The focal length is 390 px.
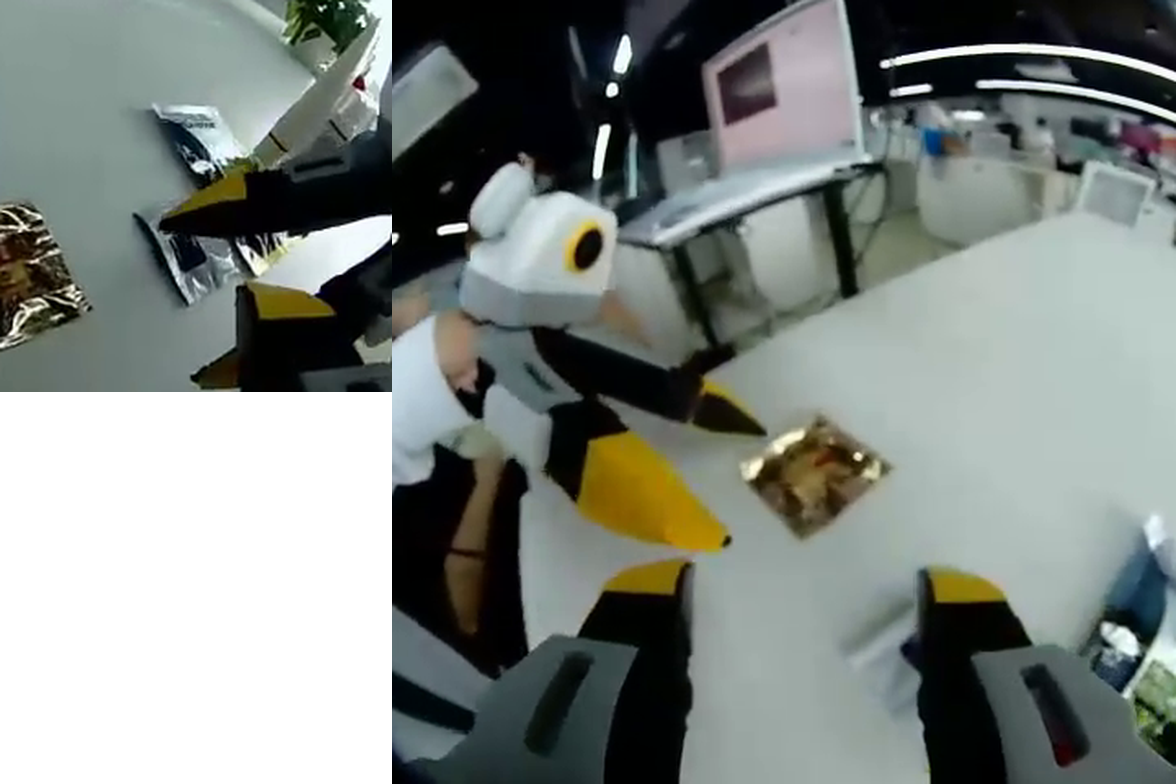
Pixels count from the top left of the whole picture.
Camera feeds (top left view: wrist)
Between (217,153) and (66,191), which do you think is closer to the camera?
(66,191)

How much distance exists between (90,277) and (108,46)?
0.242 meters

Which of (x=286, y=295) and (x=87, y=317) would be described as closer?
(x=286, y=295)

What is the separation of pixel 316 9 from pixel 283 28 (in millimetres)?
554

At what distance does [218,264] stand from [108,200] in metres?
0.083

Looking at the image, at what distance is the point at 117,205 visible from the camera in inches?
8.51

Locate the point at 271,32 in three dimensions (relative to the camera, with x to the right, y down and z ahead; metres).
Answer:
(0.280, -0.525, 1.207)

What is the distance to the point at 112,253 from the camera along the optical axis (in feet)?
0.634

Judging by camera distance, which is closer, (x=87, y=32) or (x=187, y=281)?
(x=187, y=281)

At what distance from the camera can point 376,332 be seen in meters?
0.140

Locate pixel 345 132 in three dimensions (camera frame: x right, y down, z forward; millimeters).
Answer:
(142, -51, 341)

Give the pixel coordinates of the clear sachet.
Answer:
[187,253]

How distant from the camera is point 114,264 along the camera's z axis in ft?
0.622

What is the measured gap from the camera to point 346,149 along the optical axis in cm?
20.8

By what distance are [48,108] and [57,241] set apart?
0.096 metres

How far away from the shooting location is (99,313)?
0.549 ft

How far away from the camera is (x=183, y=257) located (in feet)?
0.744

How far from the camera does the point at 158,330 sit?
0.184 meters

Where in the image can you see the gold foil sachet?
(0, 275)
